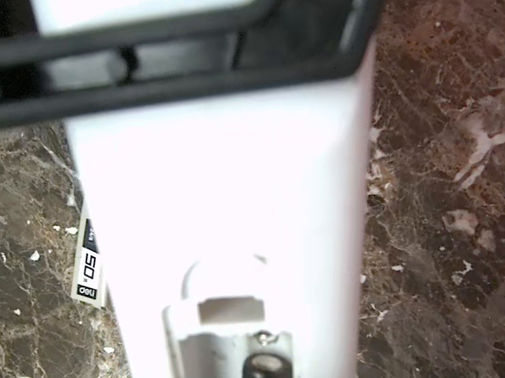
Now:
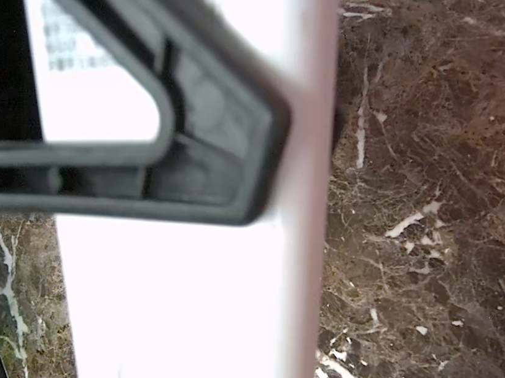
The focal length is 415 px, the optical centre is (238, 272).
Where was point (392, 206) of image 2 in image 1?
hidden
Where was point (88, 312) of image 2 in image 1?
moved
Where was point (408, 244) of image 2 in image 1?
hidden
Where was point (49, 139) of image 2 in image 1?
moved
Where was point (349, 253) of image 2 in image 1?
hidden
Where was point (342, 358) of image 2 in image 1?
hidden
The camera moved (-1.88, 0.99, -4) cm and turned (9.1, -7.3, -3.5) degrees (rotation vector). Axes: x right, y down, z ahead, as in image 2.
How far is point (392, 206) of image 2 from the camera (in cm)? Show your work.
Same point in image 1: hidden, so can't triangulate
Depth by eye: about 28.4 cm
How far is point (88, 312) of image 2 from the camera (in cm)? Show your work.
Same point in image 1: it moved, so can't triangulate
Depth by eye: about 7.7 cm
